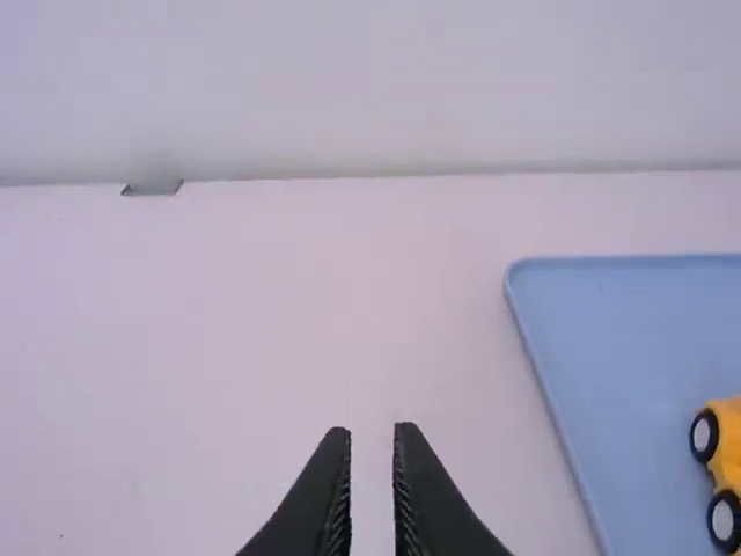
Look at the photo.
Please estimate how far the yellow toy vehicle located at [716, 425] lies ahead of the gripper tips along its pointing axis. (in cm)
That'd be 12.0 centimeters.
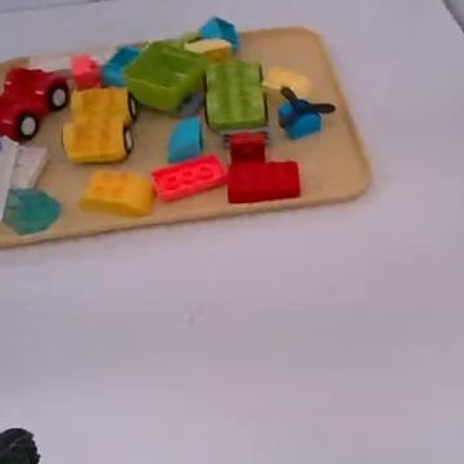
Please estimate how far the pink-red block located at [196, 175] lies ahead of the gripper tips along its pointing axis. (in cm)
That'd be 38.3 centimeters.
